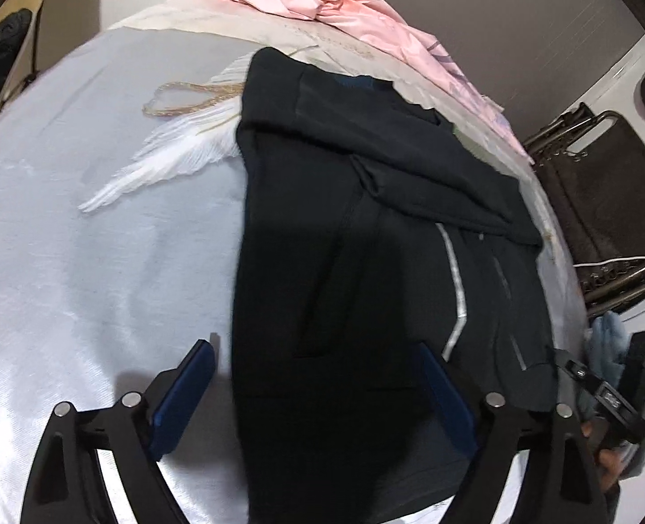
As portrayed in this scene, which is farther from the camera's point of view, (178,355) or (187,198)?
(187,198)

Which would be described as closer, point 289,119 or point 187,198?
point 187,198

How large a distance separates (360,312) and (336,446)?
71 millimetres

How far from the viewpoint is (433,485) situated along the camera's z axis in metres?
0.116

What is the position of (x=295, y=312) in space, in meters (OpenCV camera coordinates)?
(-0.013, 0.024, 0.131)

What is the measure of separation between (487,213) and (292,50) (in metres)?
0.324

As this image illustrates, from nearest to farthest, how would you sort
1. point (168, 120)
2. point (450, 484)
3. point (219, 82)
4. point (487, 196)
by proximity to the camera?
point (450, 484) < point (168, 120) < point (219, 82) < point (487, 196)

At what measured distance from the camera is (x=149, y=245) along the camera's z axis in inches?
4.84

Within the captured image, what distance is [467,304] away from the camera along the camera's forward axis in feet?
0.589

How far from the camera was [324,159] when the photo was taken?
0.185 meters

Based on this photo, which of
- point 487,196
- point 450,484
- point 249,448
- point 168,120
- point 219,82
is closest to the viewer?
point 249,448

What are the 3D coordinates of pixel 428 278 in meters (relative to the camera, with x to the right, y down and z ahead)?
(0.071, 0.011, 0.175)

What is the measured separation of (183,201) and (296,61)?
0.202m

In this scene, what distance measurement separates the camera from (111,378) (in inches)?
3.50

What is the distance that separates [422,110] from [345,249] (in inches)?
12.90

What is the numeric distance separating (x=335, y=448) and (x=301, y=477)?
0.073 ft

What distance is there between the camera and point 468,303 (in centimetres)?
18.0

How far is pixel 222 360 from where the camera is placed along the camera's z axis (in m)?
0.117

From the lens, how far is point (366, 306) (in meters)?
0.147

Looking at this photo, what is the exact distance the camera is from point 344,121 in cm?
21.3

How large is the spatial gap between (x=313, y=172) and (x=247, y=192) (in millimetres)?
49

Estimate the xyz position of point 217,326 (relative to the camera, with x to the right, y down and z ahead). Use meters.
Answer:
(-0.051, 0.031, 0.123)

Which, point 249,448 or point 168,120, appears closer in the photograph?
point 249,448
